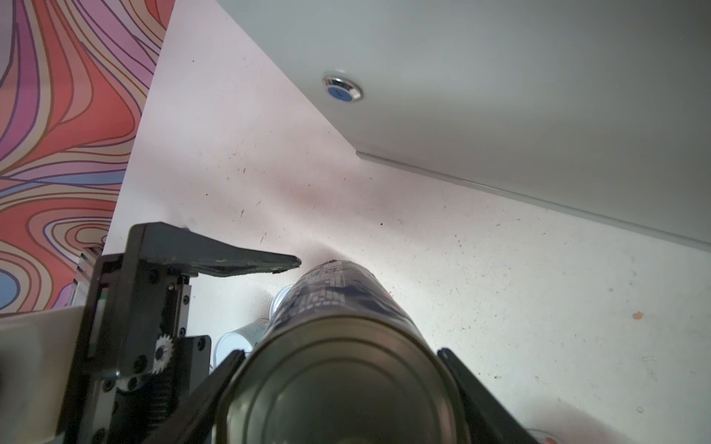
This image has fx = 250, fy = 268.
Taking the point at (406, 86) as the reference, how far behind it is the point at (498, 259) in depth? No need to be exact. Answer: 14cm.
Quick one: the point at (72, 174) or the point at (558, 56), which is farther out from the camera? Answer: The point at (72, 174).
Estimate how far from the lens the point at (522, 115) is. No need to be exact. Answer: 12cm.
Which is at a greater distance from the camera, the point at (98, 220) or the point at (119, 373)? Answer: The point at (98, 220).
